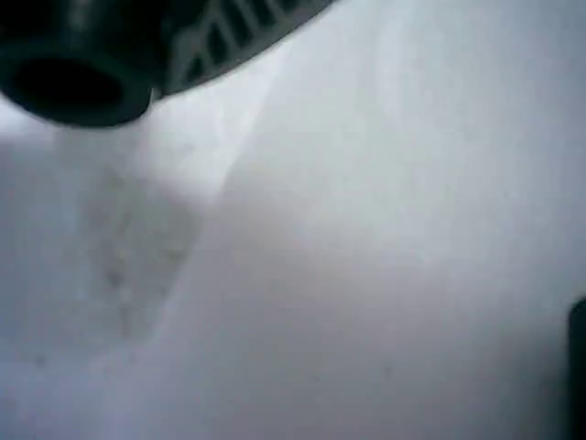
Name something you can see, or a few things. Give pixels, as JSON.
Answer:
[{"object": "black sleeve", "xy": [74, 82]}]

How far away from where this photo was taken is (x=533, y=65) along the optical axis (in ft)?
0.411

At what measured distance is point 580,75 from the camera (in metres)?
0.125
